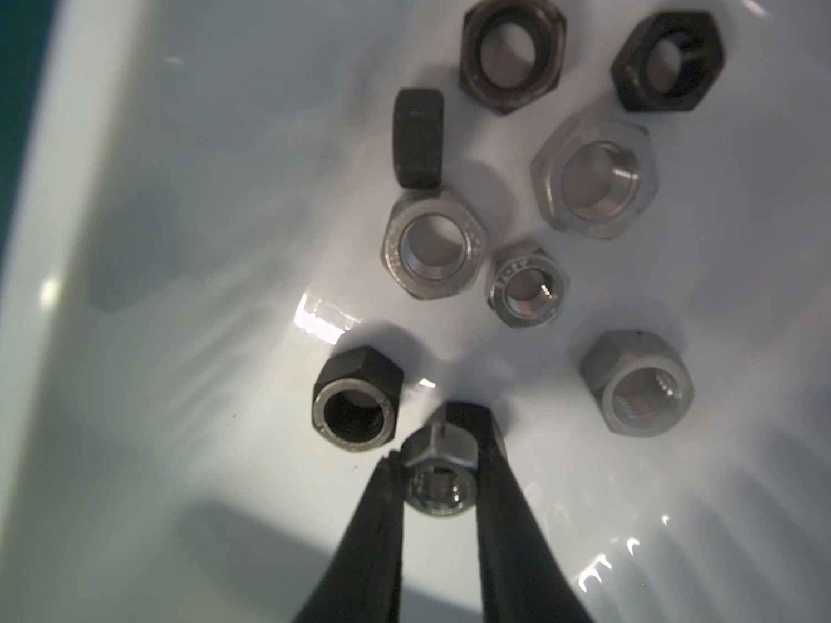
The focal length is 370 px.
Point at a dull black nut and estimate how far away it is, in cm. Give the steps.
Position in the image: (421, 102)
Endpoints: (392, 138), (442, 139)
Size in pixels = √((442 − 392)² + (139 − 138)²) = 50 px
Real size ≈ 1.1 cm
Distance from the camera = focal length × real size / size in pixels = 370 × 1.1 / 50 = 8.1 cm
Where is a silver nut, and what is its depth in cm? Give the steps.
Position in the image: (635, 376)
Endpoints: (613, 332), (664, 431)
Size in pixels = √((664 − 613)² + (431 − 332)²) = 111 px
Real size ≈ 2.9 cm
Distance from the camera = focal length × real size / size in pixels = 370 × 2.9 / 111 = 9.7 cm
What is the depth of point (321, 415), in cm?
10.2
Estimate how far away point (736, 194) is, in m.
0.09
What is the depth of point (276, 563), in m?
0.13
